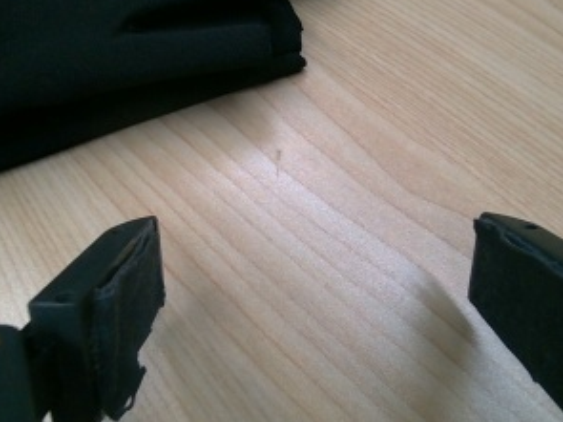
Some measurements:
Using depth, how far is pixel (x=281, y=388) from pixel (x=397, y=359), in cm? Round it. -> 3
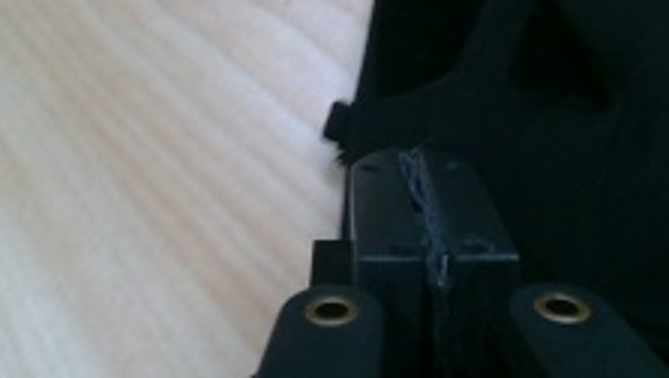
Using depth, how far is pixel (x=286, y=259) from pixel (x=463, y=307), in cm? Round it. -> 8
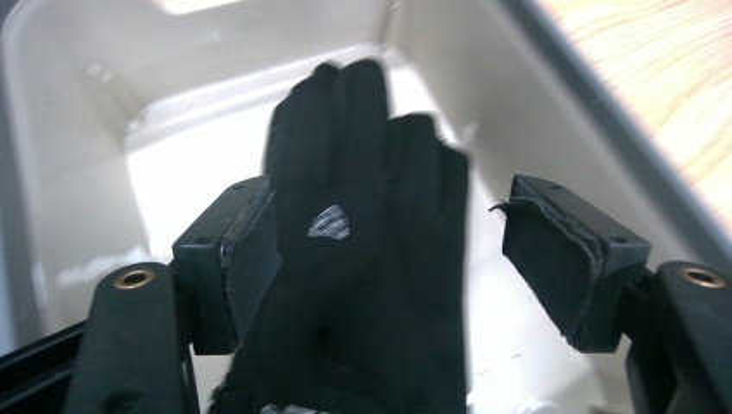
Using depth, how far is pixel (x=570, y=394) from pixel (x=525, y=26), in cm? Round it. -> 17
